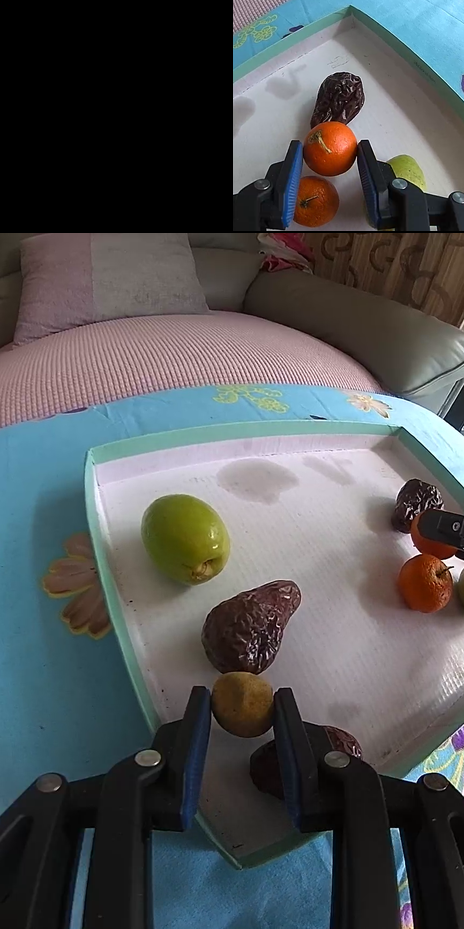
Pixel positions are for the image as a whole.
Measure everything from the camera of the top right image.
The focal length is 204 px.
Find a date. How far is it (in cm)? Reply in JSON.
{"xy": [339, 98], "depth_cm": 14.6}
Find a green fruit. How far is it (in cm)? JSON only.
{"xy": [408, 171], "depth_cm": 10.9}
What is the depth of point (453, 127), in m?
0.136
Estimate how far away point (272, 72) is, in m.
0.224
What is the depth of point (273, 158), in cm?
16.7
